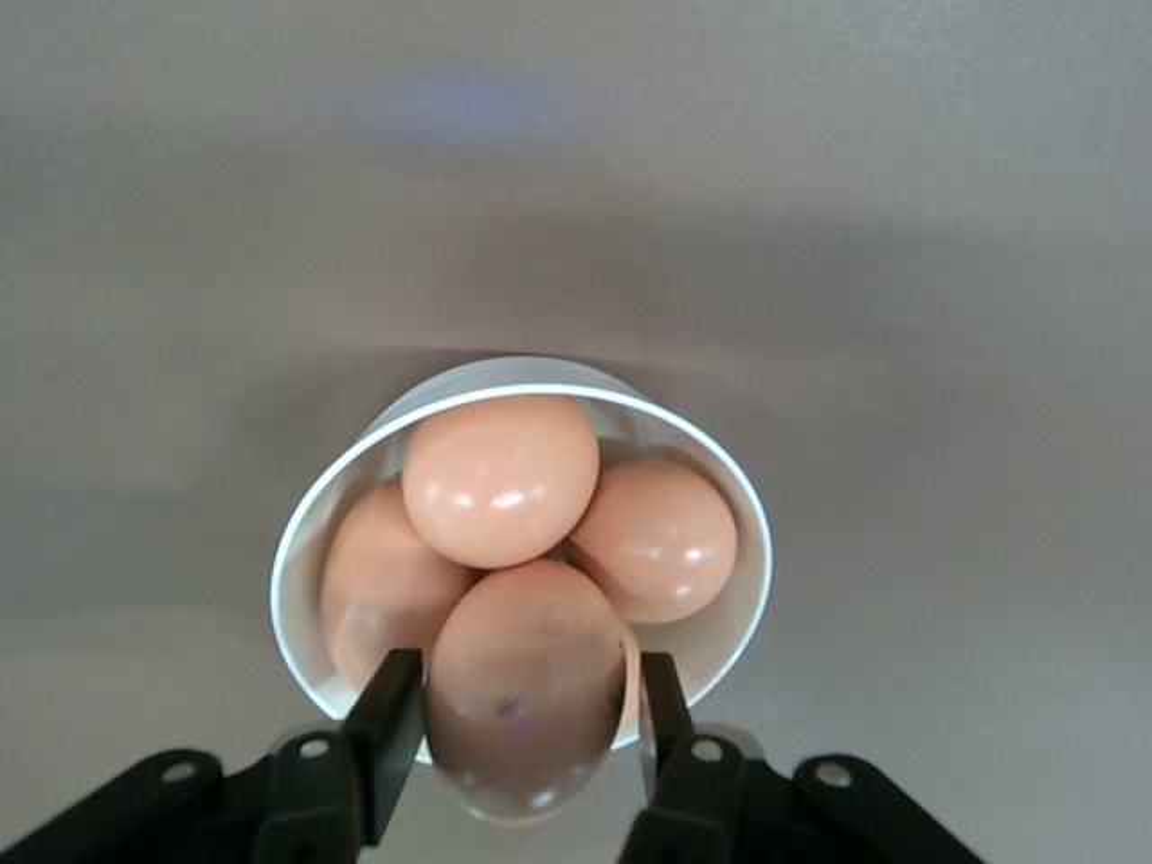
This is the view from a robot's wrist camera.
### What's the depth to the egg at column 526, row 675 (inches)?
Around 5.2 in.

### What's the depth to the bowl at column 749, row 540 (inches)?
Around 6.7 in.

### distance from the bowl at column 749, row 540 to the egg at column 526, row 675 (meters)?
Around 0.068 m.

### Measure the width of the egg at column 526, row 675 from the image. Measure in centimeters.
Around 3.9 cm.

